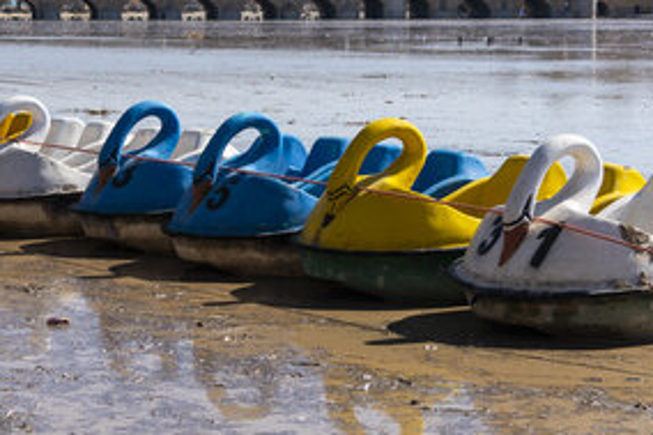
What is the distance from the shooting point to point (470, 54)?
5150 cm

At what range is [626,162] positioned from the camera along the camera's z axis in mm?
16371

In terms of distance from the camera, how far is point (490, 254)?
736cm

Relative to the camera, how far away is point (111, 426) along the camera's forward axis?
5761 mm

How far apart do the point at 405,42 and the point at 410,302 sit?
57893 mm

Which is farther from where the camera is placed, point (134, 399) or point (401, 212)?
point (401, 212)

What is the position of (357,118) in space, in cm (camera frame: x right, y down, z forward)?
(40, -127, 2209)

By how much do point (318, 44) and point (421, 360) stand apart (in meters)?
56.3

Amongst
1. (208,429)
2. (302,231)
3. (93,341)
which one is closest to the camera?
(208,429)

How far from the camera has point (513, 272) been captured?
724 cm

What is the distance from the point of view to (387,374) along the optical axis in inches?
264

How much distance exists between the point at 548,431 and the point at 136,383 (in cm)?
157

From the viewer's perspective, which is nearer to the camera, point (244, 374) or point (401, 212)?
point (244, 374)

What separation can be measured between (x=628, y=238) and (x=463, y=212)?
128 cm

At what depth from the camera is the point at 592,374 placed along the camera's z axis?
6.75 meters

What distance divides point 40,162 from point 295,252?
7.42 feet

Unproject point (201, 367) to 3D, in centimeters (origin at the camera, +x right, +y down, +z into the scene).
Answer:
(-49, 59, 676)

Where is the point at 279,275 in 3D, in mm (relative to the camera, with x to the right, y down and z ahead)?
(-244, 297, 8889)

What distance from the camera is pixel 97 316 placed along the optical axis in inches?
308

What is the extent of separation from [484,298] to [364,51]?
47.0 metres

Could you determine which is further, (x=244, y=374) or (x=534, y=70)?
(x=534, y=70)

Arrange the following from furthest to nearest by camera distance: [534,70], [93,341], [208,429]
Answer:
1. [534,70]
2. [93,341]
3. [208,429]

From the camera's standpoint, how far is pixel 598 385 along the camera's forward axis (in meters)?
6.56
